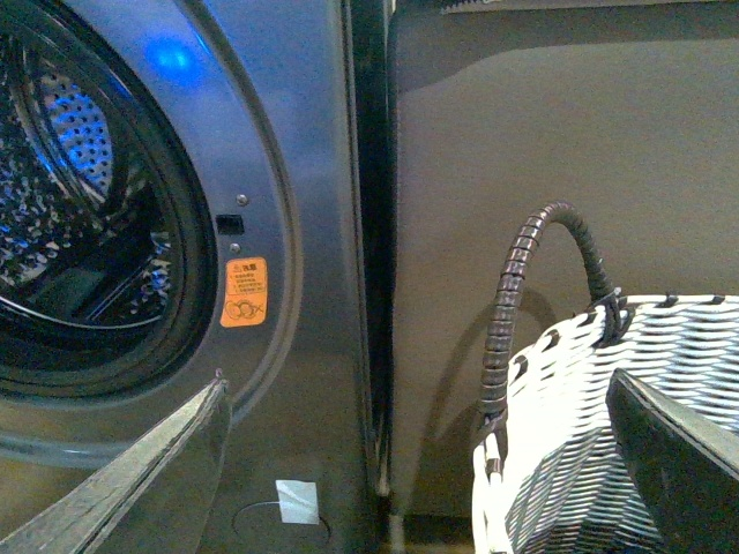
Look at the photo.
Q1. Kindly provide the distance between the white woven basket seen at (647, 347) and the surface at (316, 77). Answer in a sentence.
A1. The distance from the white woven basket seen at (647, 347) to the surface at (316, 77) is 29.0 centimetres.

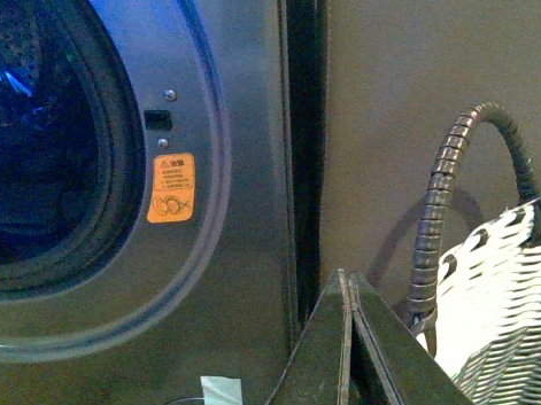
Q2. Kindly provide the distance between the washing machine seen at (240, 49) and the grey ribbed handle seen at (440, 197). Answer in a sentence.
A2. The distance from the washing machine seen at (240, 49) to the grey ribbed handle seen at (440, 197) is 16.4 centimetres.

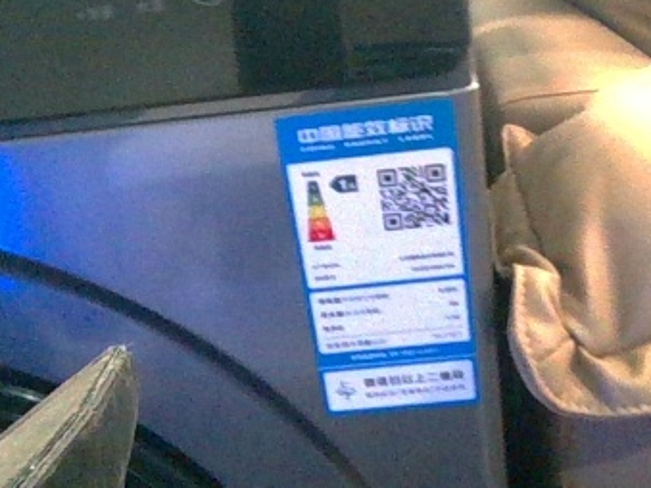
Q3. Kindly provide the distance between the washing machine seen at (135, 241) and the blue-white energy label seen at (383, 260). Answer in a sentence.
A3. The distance from the washing machine seen at (135, 241) to the blue-white energy label seen at (383, 260) is 10.1 centimetres.

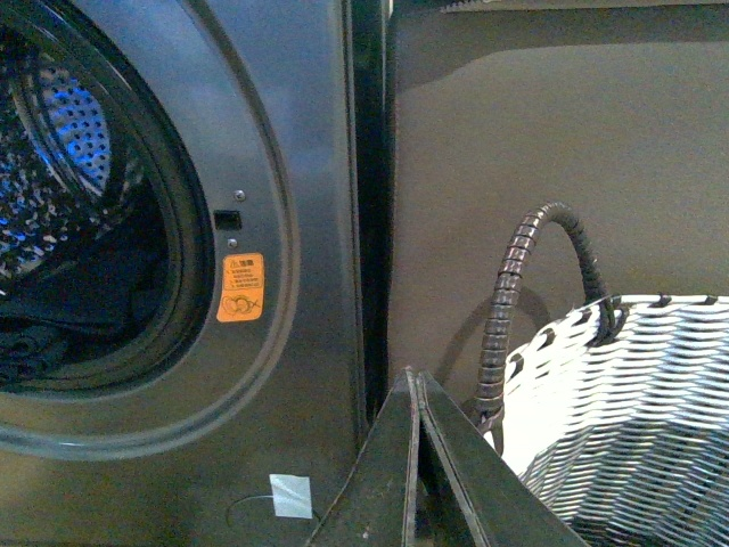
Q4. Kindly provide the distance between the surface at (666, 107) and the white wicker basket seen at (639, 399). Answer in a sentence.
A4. The distance from the surface at (666, 107) to the white wicker basket seen at (639, 399) is 21.9 centimetres.

